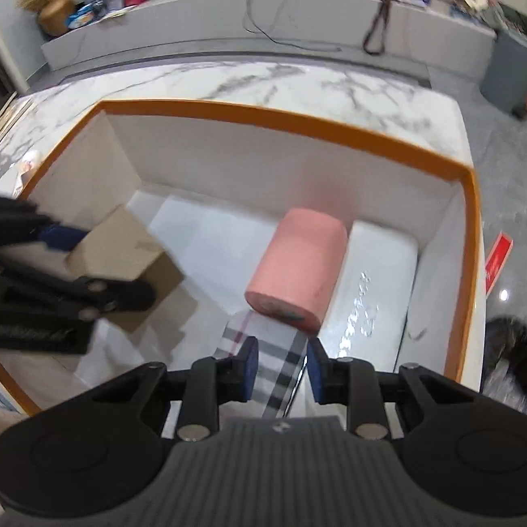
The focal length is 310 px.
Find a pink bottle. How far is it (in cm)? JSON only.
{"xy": [291, 286], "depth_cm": 18.3}
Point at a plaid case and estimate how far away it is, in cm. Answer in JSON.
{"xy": [282, 344], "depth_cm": 20.2}
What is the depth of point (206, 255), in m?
0.258
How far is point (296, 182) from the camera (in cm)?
21.7
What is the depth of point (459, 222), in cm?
15.3
